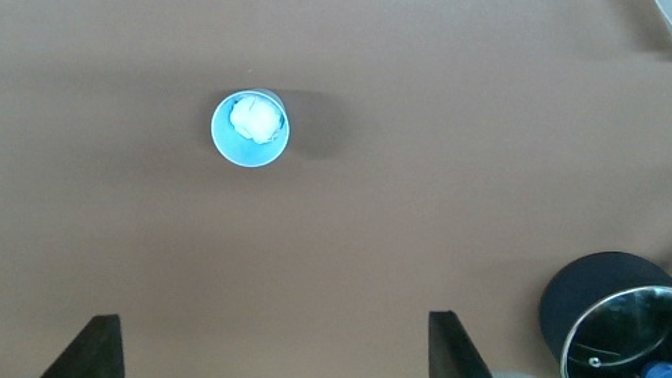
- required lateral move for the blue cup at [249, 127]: left
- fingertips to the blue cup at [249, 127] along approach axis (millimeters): 413
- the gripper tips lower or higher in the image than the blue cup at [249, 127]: lower
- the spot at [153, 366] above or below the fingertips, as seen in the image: below
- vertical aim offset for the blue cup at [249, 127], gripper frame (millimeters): up: 15
